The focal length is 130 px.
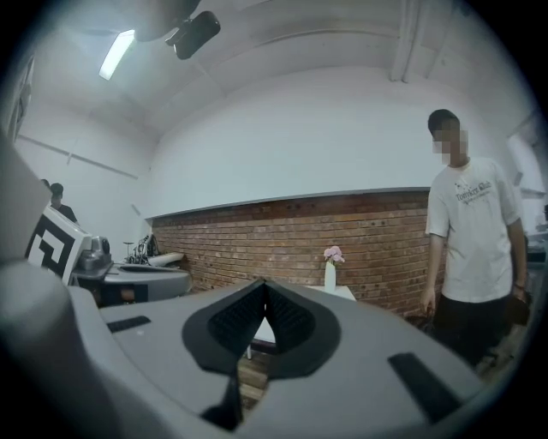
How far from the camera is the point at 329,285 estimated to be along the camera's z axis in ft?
2.466

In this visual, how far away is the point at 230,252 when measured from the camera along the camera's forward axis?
114.4 centimetres

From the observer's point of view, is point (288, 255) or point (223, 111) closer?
point (288, 255)

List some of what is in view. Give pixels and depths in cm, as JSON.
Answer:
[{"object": "table", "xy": [343, 293], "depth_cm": 69.0}]

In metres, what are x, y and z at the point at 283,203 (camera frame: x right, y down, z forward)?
(0.114, -0.126, 1.042)

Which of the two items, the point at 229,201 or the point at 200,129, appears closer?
the point at 229,201

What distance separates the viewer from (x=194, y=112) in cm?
153.3

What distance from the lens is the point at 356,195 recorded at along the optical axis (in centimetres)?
85.6

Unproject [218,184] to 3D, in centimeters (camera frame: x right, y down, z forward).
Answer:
(-46.4, -31.2, 111.0)

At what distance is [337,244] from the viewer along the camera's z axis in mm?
865

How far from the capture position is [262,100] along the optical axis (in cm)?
109.9

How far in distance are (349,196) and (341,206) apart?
0.329 ft

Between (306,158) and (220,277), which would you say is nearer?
(306,158)

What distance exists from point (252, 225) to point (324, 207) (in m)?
0.614

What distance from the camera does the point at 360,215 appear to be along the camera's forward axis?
32.80 inches

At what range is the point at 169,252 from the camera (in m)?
1.467

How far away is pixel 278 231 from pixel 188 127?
6.590 ft

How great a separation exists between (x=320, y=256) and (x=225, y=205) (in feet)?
2.893
